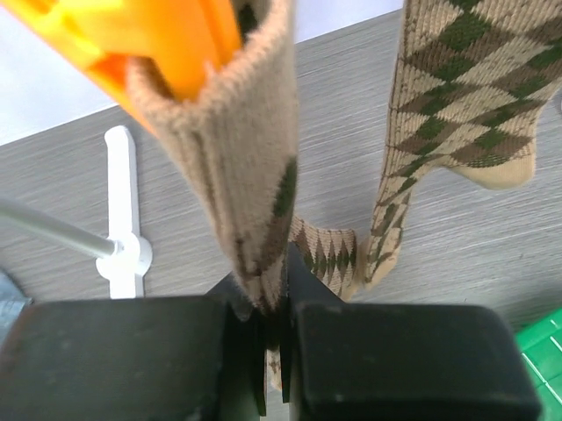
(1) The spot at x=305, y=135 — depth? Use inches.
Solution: Depth: 16.5 inches.
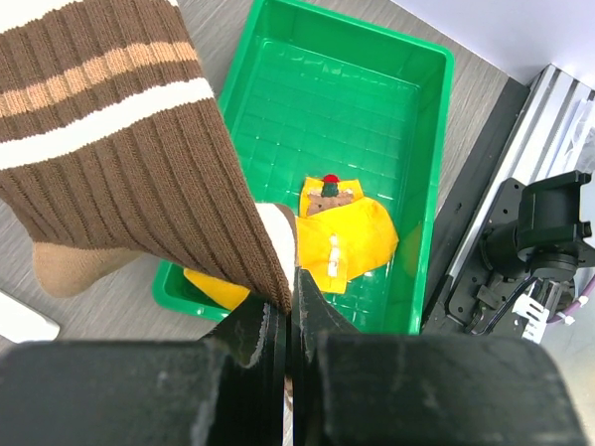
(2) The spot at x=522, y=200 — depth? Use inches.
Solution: Depth: 14.5 inches.
